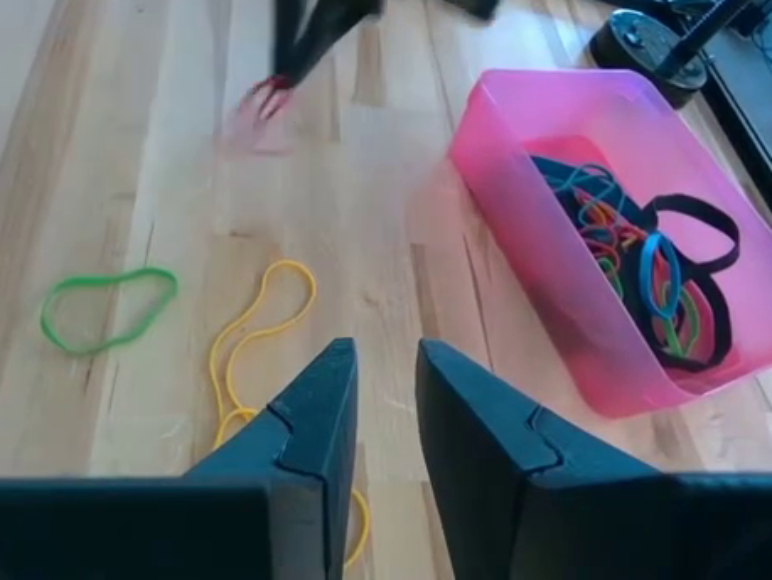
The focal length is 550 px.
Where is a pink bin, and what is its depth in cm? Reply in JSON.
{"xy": [577, 117], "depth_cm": 48.2}
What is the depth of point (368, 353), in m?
0.32
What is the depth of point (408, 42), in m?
0.50
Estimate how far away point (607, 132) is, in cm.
49.2
